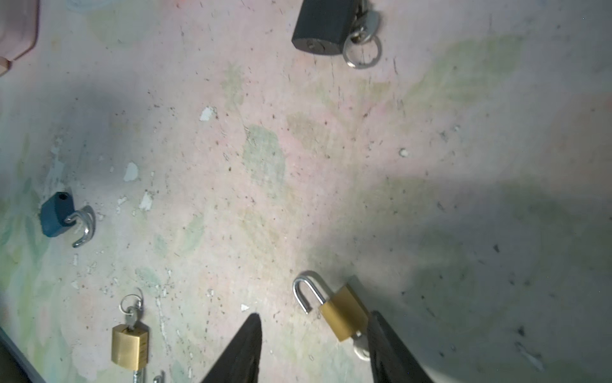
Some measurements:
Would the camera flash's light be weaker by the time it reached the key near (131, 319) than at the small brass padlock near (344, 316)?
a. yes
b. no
a
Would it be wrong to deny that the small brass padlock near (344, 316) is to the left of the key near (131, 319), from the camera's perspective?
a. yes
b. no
b
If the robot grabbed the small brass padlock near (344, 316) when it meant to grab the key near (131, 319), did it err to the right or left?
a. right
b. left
a
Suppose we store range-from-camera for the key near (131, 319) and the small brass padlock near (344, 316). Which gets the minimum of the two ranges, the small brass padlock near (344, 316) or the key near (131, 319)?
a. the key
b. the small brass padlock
b
